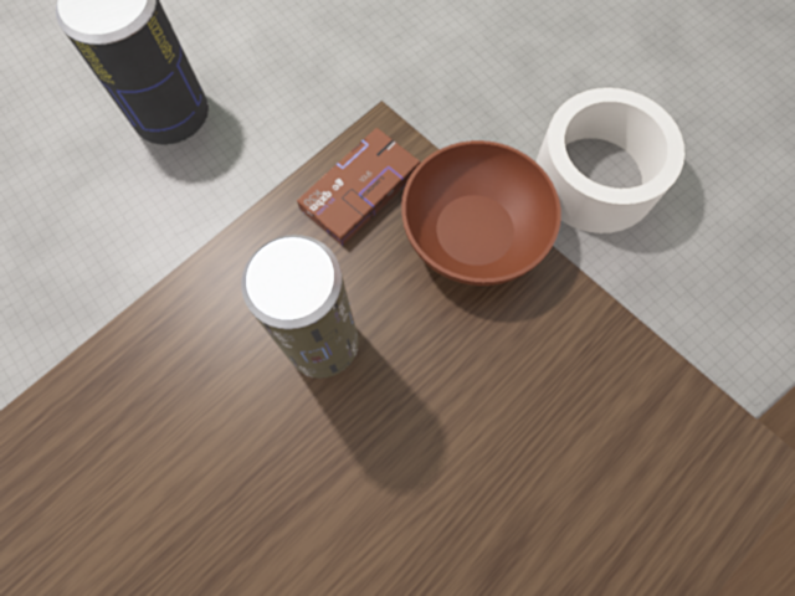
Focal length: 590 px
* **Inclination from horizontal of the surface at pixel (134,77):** 90°
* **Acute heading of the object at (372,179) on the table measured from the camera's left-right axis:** 47°
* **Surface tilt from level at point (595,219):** 90°
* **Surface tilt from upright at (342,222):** 89°
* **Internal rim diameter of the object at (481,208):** 110 mm
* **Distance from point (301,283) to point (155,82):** 227 mm
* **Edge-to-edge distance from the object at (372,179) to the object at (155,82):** 114 mm
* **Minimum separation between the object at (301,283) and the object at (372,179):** 53 mm
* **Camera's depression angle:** 71°
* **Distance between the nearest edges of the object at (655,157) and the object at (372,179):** 93 mm
